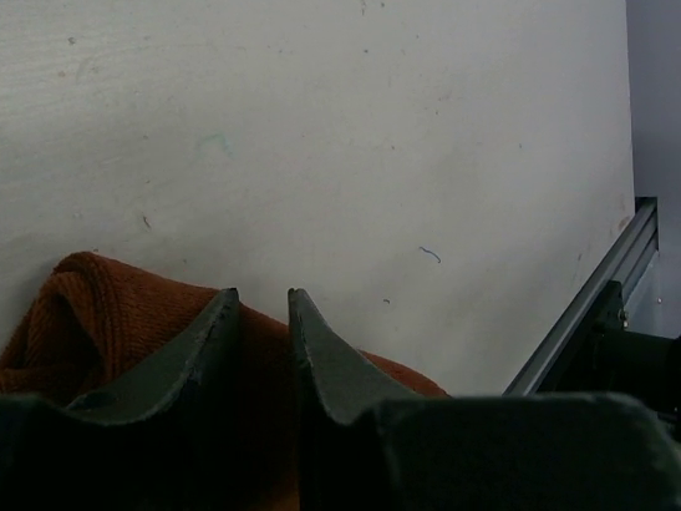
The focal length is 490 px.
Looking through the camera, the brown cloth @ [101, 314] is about 0.122 metres away.
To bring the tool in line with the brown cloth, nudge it left.
